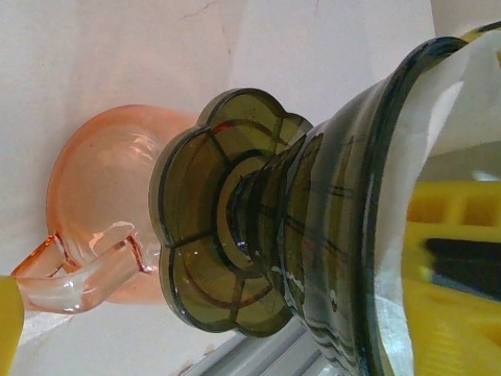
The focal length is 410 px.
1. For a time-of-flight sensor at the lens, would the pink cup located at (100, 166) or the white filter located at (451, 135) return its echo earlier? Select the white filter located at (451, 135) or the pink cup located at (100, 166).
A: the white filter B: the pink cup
A
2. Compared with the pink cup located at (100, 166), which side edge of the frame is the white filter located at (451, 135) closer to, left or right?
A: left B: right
B
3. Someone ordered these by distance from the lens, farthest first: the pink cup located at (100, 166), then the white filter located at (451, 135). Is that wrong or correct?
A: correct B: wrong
A
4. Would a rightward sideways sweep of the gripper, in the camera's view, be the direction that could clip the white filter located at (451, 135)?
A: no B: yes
B
